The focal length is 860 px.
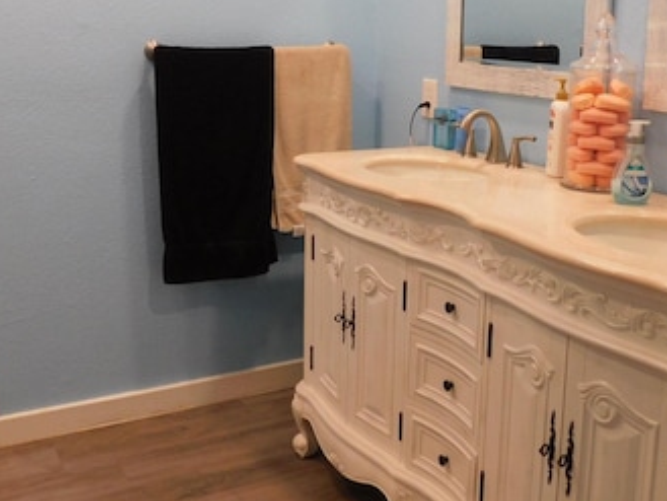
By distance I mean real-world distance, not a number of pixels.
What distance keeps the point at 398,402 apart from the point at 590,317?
740mm

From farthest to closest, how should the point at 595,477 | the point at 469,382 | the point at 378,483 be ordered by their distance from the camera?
1. the point at 378,483
2. the point at 469,382
3. the point at 595,477

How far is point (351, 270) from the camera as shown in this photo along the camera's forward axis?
7.25ft

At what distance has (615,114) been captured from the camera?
191cm

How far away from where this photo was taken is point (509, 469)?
67.8 inches

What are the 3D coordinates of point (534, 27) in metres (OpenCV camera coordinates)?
(0.55, -0.61, 2.29)

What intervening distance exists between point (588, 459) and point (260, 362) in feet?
5.69

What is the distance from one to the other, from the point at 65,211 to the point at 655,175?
1727 mm

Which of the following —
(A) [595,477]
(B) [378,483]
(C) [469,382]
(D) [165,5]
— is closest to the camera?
(A) [595,477]

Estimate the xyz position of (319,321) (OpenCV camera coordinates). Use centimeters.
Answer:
(-4, 20, 242)

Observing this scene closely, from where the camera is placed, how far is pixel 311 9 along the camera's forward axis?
2864 millimetres

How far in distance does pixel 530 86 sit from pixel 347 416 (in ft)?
3.36

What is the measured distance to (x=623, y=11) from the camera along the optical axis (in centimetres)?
200

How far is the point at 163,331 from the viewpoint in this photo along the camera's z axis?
290 cm

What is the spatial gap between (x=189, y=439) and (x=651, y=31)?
183cm

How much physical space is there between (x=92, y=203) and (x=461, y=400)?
4.57 feet

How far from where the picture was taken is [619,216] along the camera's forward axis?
1755mm

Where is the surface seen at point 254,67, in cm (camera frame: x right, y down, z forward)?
(-25, -58, 271)

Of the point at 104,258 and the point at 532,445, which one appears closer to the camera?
the point at 532,445

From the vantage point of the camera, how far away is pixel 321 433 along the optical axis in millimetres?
2422

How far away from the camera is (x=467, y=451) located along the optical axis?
1.87m

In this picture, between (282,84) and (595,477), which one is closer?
(595,477)

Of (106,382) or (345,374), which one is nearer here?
(345,374)
